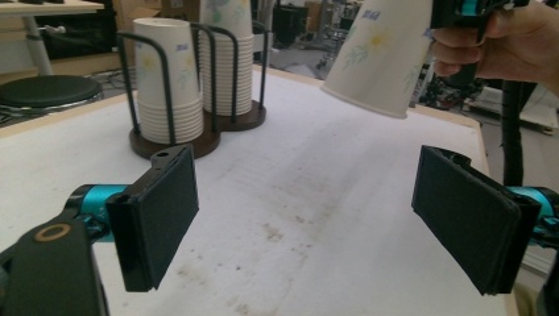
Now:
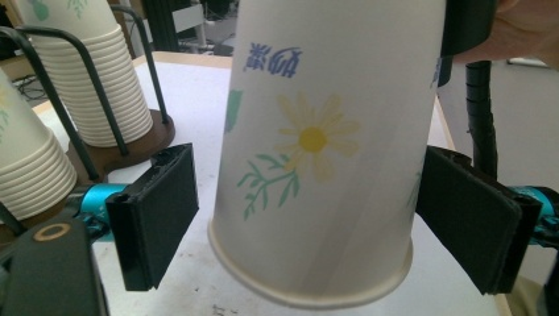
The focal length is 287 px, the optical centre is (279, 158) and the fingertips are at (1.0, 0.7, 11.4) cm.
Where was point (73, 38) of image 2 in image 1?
[232, 36]
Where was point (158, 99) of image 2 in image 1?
[261, 90]
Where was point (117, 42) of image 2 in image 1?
[250, 44]
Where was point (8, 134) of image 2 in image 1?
[187, 84]
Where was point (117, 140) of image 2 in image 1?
[233, 111]
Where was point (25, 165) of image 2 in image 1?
[187, 108]
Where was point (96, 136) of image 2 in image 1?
[221, 106]
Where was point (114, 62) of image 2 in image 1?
[245, 56]
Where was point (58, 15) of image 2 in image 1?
[226, 21]
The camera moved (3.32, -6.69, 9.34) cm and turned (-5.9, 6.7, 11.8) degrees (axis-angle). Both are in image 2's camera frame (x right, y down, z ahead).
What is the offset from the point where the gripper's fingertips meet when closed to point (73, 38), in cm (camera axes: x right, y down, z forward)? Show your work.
Match in image 1: (232, 36)
Lens distortion: small
With the camera's turn undone = (232, 36) rotated by (5.9, -6.7, -11.8) degrees = (164, 12)
Disparity in x = 164 − 73 = 91 px
Pixels from centre = 164 − 279 = -115 px
Depth = (focal length × move right − pixels from centre × move ahead) / disparity = (287 × 3.32 − (-115) × 9.34) / 91 = (952.84 − (-1074.1)) / 91 = 2026.94 / 91 = 22.3 cm
Right of the camera ≈ -16.3 cm
Down from the camera ≈ -9.4 cm
From the fingertips = (right, down, depth) − fingertips = (-16.3, -9.4, 22.3) − (1.0, 0.7, 11.4) = (-17.3, -10.1, 10.9) cm
Between the fingers? no
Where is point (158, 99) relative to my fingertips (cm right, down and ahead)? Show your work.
Match in image 1: (261, 90)
Lens distortion: small
With the camera's turn undone = (261, 90) rotated by (5.9, -6.7, -11.8) degrees = (209, 66)
Disparity in x = 209 − 158 = 51 px
Pixels from centre = 209 − 279 = -70 px
Depth = (focal length × move right − pixels from centre × move ahead) / disparity = (287 × 3.32 − (-70) × 9.34) / 51 = (952.84 − (-653.8)) / 51 = 1606.64 / 51 = 31.5 cm
Right of the camera = (x − centre x) × depth / focal length = (158 − 279) × 31.5 / 287 = -13.3 cm
Down from the camera = (y − centre y) × depth / focal length = (99 − 158) × 31.5 / 287 = -6.5 cm
From the fingertips = (right, down, depth) − fingertips = (-13.3, -6.5, 31.5) − (1.0, 0.7, 11.4) = (-14.3, -7.2, 20.1) cm
Between the fingers? no
